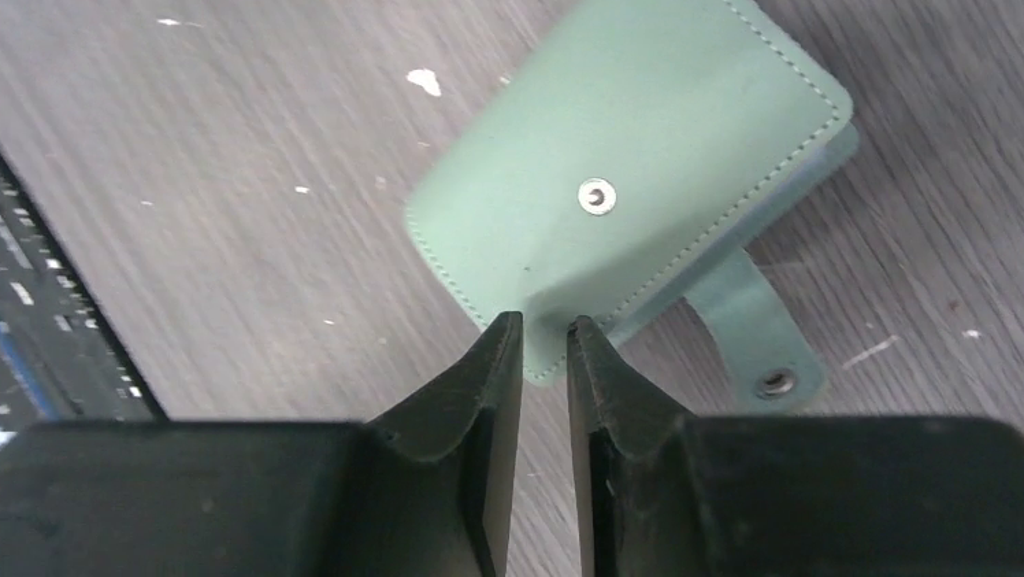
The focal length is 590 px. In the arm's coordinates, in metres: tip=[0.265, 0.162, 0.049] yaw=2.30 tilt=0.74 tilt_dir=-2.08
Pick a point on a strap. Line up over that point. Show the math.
Strap: at (771, 361)
Spot straight below the gripper: (543, 324)
Gap right in the image ≈ 0.055 m
Gap up in the image ≈ -0.008 m
Image right, in the arm's axes = (cos(yaw), sin(yaw)) = (cos(2.30), sin(2.30)) = (-0.666, 0.746)
Image up, in the arm's axes = (-sin(yaw), cos(yaw)) = (-0.746, -0.666)
Move = gap right * image right + gap up * image up = 0.055 * (-0.666, 0.746) + (-0.008) * (-0.746, -0.666) = (-0.031, 0.046) m
Goal = tip + move = (0.265, 0.162) + (-0.031, 0.046) = (0.234, 0.208) m
Distance to move = sqrt((-0.031)^2 + 0.046^2) = 0.055 m
Lined up before moving (within 0.02 m)? 0.055 >= 0.02, so no
